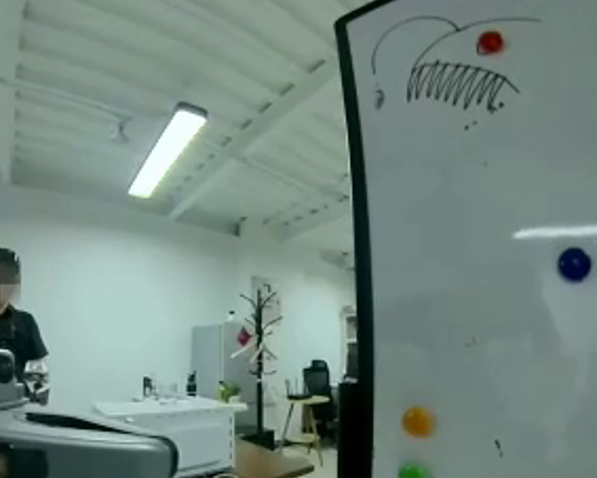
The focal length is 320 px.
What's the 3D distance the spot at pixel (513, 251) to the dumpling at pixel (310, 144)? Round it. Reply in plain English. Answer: I can't spot any dumpling.
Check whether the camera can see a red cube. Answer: No
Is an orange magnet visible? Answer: Yes
